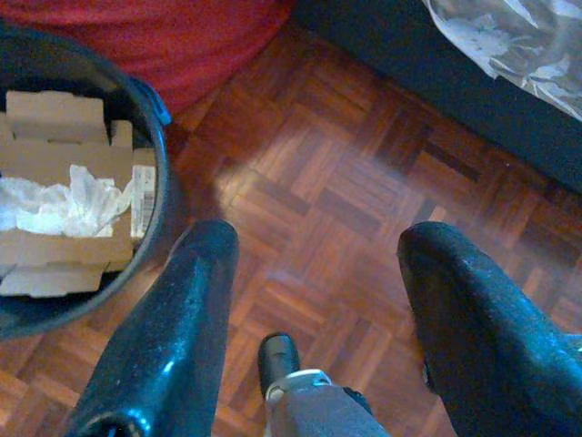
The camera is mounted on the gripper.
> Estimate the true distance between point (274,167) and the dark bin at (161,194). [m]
0.33
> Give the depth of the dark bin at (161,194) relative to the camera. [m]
0.36
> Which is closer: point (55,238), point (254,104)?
point (55,238)
